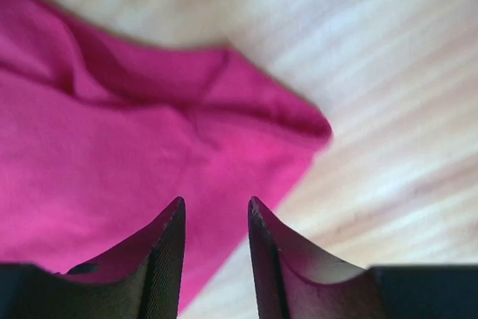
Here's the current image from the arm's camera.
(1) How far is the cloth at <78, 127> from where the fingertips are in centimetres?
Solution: Approximately 8.5 cm.
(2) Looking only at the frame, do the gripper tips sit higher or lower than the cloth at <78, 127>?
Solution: Lower.
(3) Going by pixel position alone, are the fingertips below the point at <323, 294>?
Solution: No.
